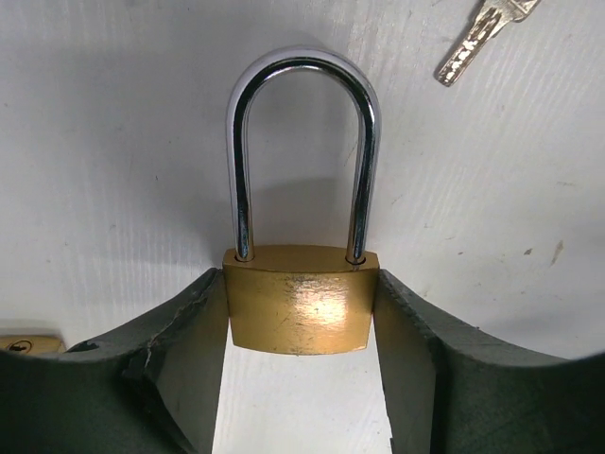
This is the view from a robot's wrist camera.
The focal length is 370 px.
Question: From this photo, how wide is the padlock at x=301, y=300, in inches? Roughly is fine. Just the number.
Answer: 2

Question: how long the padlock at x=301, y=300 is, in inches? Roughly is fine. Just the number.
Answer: 4

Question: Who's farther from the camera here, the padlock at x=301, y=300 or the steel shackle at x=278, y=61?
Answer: padlock

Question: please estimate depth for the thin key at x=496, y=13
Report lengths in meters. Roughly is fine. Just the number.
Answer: 0.11

